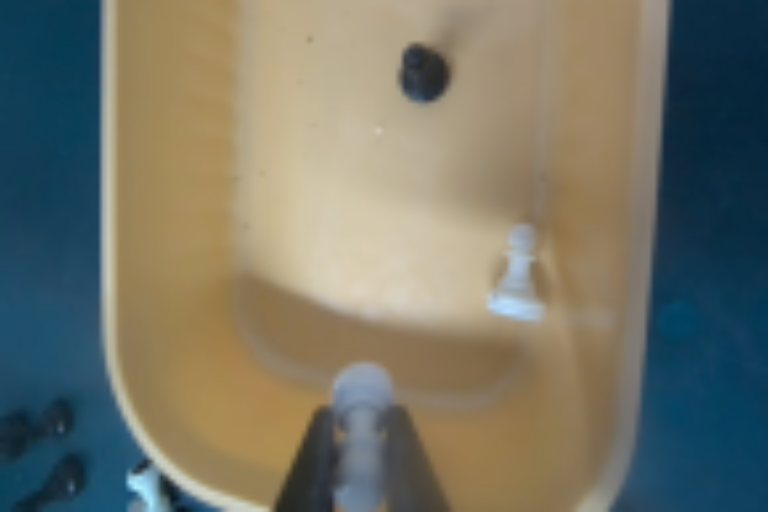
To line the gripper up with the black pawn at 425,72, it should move 3 cm to the right and 6 cm up.
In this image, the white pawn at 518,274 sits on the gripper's right.
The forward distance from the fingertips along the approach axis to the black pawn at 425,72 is 9 cm.
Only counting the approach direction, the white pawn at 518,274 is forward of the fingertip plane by 6 cm.
